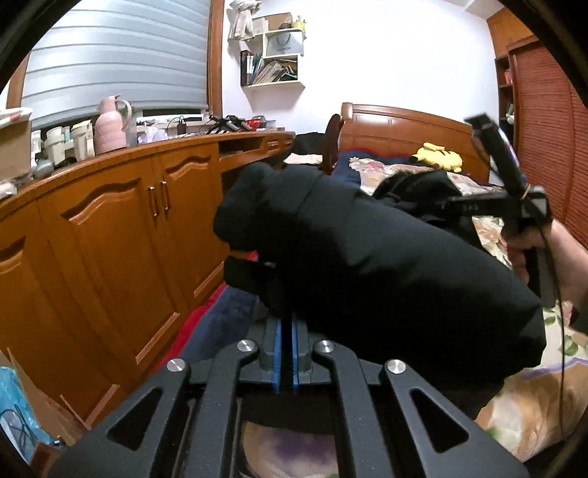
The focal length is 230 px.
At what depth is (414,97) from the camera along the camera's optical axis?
138.5 centimetres

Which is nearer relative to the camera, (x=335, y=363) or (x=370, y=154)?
(x=335, y=363)

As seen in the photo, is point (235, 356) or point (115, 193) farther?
point (115, 193)

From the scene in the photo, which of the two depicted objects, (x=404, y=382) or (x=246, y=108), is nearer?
(x=404, y=382)

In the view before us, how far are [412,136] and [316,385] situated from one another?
77.91 inches

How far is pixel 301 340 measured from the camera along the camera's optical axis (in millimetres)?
81

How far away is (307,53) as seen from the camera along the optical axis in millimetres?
1431

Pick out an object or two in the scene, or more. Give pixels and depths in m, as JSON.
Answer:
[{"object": "cabinets", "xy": [121, 235], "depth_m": 0.486}, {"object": "jacket", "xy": [386, 265], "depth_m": 0.087}]

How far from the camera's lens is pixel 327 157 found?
1.17 metres

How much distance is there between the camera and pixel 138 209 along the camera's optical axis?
1.734 feet

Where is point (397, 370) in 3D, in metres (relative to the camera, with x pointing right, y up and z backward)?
(0.037, -0.042, -0.063)

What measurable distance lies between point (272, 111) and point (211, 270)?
1590 millimetres

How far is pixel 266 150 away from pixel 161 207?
91.8 cm

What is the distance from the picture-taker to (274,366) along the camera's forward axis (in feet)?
0.23

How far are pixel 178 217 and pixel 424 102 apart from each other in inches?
79.31

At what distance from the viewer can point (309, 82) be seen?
5.173 feet

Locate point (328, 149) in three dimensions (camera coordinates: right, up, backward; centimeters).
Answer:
(21.4, 53.2, -113.4)

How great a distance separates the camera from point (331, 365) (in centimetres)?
7.0
